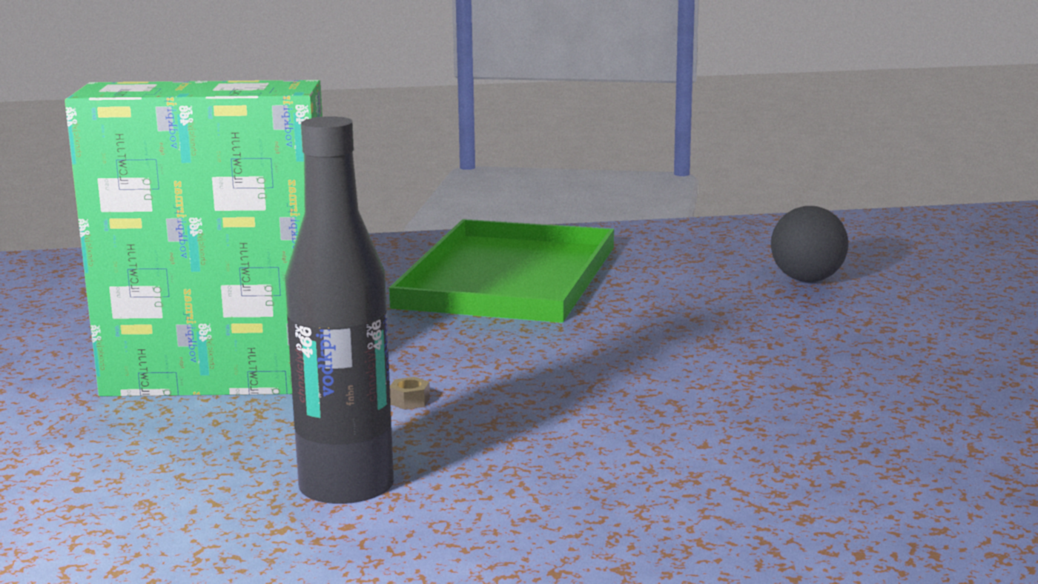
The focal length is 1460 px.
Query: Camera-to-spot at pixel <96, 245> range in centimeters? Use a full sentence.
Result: The camera sees the spot at pixel <96, 245> at a depth of 101.6 centimetres.
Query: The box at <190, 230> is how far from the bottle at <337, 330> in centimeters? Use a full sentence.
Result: distance from the bottle at <337, 330> to the box at <190, 230> is roughly 21.0 centimetres
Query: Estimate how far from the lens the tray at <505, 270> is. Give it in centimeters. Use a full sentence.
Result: The distance from the camera to the tray at <505, 270> is 130.9 centimetres.
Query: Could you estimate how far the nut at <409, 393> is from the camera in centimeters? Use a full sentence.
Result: From where the picture was taken, the nut at <409, 393> is about 102.3 centimetres away.
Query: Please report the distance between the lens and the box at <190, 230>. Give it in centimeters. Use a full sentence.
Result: The box at <190, 230> appears at a camera distance of 101.3 centimetres.
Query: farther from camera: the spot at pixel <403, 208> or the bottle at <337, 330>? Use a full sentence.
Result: Looking at the spot at pixel <403, 208> and the bottle at <337, 330>, the one further back is the spot at pixel <403, 208>.
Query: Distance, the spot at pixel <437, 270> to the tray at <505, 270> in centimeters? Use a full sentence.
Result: The segment joining the spot at pixel <437, 270> and the tray at <505, 270> has a length of 6.1 centimetres.
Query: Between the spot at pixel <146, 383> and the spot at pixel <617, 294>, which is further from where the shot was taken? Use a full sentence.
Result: From the camera's viewpoint, the farther of the spot at pixel <617, 294> and the spot at pixel <146, 383> is the spot at pixel <617, 294>.
